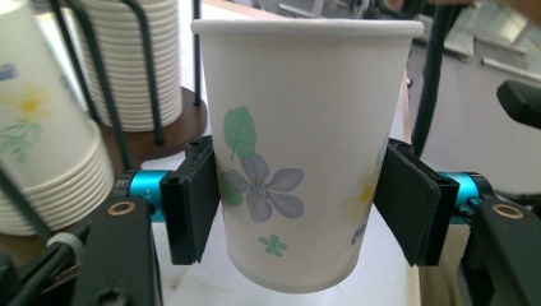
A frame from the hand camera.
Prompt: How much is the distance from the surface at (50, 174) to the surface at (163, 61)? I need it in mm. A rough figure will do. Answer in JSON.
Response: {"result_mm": 111}

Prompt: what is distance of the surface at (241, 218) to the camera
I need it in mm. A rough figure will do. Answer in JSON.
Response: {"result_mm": 90}

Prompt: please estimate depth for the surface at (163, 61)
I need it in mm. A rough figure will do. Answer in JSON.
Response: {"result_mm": 213}

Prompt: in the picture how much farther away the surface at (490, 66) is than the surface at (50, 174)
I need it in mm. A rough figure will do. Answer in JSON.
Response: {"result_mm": 2265}

